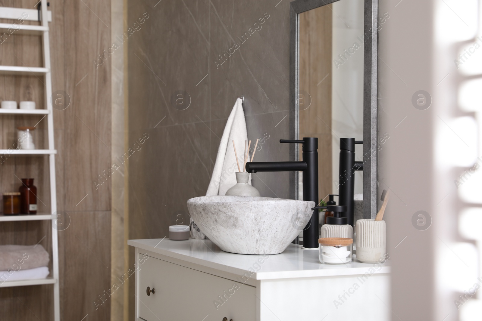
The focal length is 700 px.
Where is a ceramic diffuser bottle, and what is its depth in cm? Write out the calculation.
Position in the image: (243, 177)
Opposite edges: (242, 195), (249, 140)
Span in pixels = √((249 - 242)² + (195 - 140)²) = 55 px
True span ≈ 17.1 cm
Depth = focal length · true span / span in pixels = 700 · 17.1 / 55 = 217.6 cm
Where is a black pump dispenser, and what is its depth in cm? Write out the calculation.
Position in the image: (336, 214)
Opposite edges: (317, 206), (347, 223)
Span in pixels = √((347 - 317)² + (223 - 206)²) = 34 px
True span ≈ 9.0 cm
Depth = focal length · true span / span in pixels = 700 · 9.0 / 34 = 185.3 cm
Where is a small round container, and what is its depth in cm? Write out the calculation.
Position in the image: (335, 250)
Opposite edges: (319, 251), (353, 250)
Span in pixels = √((353 - 319)² + (251 - 250)²) = 34 px
True span ≈ 8.0 cm
Depth = focal length · true span / span in pixels = 700 · 8.0 / 34 = 164.7 cm
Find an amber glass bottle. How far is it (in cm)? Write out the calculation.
Position in the image: (28, 197)
Opposite edges: (27, 178), (29, 214)
Span in pixels = √((29 - 27)² + (214 - 178)²) = 36 px
True span ≈ 15.3 cm
Depth = focal length · true span / span in pixels = 700 · 15.3 / 36 = 297.5 cm
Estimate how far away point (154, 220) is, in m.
3.046
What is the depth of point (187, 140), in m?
2.790
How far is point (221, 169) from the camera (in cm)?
228.7
